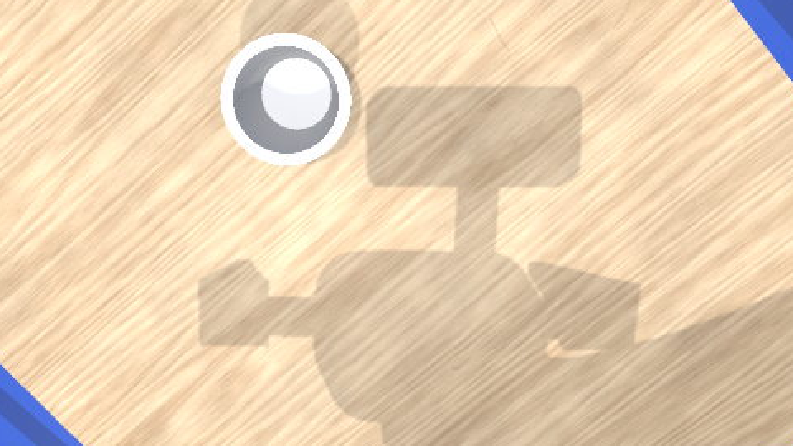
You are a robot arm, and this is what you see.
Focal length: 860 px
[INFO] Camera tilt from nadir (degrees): 12
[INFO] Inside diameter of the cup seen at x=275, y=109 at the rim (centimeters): 3.9
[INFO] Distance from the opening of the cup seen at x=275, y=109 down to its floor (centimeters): 3.8
